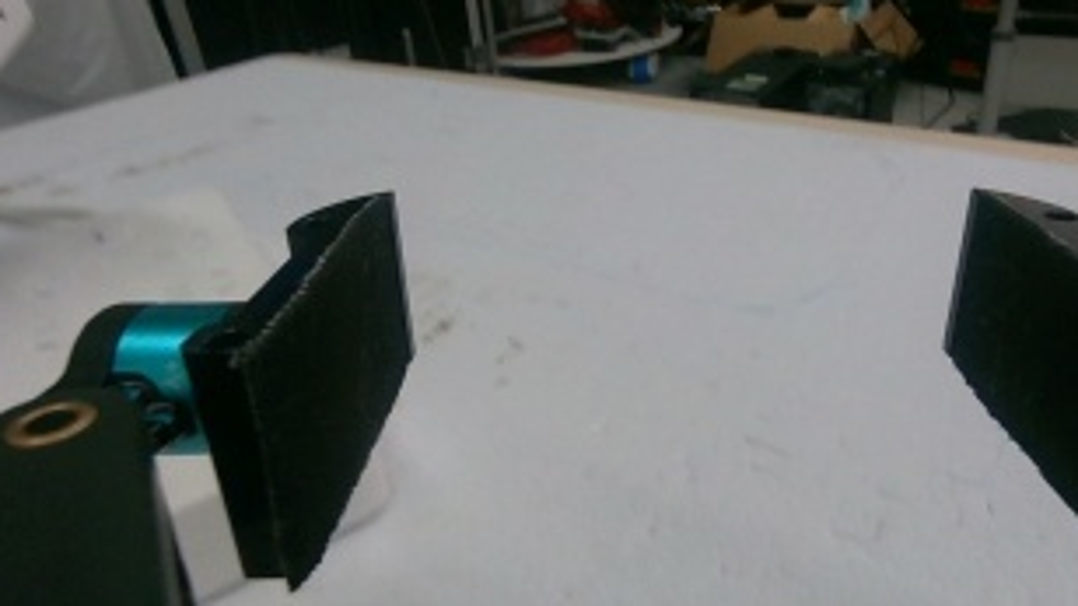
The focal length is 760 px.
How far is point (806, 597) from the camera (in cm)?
17.7
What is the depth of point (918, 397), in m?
0.24
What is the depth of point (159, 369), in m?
0.08
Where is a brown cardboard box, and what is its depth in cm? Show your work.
Location: (764, 22)
Edge pixels: (711, 39), (839, 18)
Span in the image = √((839 − 711)² + (39 − 18)²) = 130 px
Real span ≈ 41.5 cm
Depth = focal length × real span ÷ span in the image = 760 × 41.5 ÷ 130 = 242.6 cm
